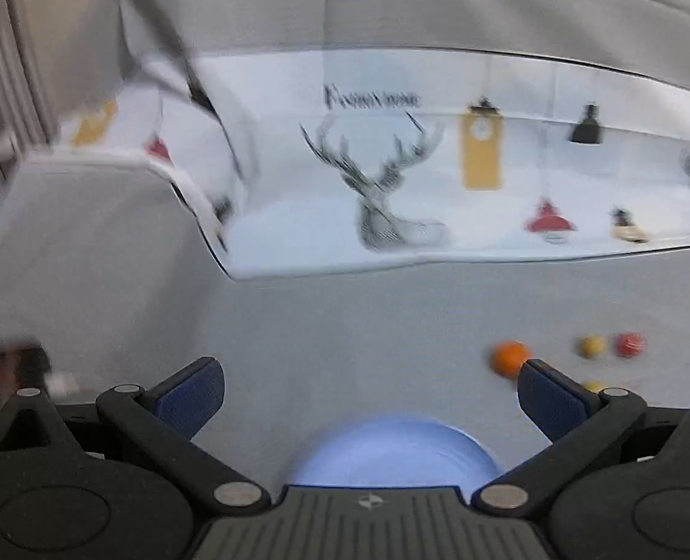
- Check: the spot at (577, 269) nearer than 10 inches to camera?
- Nope
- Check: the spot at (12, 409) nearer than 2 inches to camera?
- Nope
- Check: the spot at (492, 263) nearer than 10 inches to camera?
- Nope
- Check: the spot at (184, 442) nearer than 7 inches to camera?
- Yep
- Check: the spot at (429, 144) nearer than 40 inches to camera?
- Yep
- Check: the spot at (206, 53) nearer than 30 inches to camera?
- Yep
